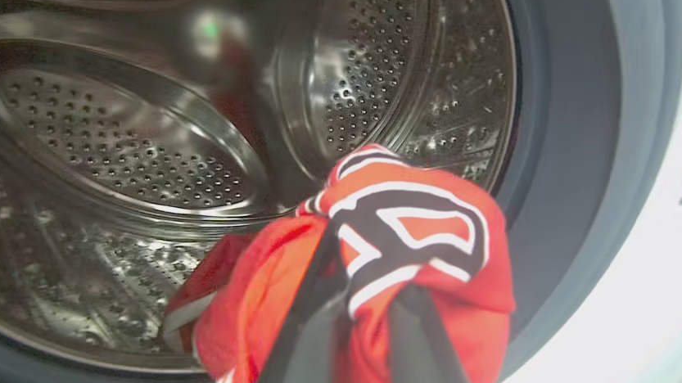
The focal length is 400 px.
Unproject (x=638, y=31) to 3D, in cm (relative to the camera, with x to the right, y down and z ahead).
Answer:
(10.9, -5.9, 14.0)

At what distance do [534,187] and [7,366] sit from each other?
0.935ft

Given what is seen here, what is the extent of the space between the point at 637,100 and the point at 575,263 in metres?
0.094

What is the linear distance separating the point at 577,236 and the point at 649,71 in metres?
0.095

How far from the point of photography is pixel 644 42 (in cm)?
14.0

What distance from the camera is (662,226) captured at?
7.20 inches

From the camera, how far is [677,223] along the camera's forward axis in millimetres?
183

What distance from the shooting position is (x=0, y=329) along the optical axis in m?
0.188

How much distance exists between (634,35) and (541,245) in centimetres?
13.1

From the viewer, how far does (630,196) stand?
17.6 cm

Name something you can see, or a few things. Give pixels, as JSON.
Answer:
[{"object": "steel drum", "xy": [95, 139]}, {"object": "clothes", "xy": [416, 245]}]

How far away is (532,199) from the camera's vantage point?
9.61 inches

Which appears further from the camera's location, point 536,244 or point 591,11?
point 536,244

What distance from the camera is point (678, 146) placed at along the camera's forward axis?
0.507ft

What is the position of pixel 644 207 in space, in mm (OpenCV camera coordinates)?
(138, 7, 172)

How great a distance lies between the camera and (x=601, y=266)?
197 mm
